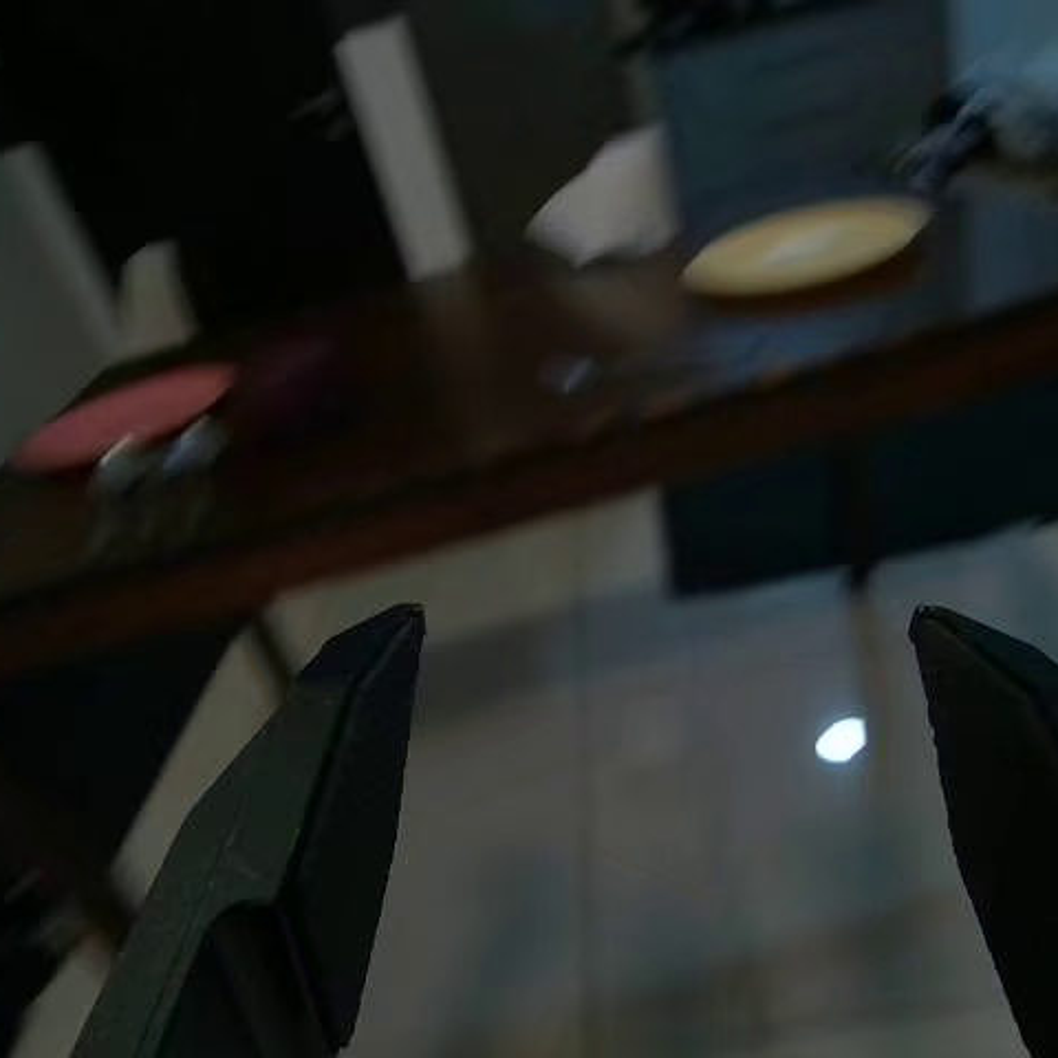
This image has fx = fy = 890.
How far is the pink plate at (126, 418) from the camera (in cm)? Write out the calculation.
Real size ≈ 23.1 cm
Endpoints: (11, 461), (234, 378)
Size in pixels = √((234 − 11)² + (461 − 378)²) = 238 px
Depth = focal length × real size ÷ size in pixels = 890 × 23.1 ÷ 238 = 86.4 cm
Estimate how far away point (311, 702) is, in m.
0.087
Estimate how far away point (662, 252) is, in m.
0.936
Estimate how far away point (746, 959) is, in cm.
90.8
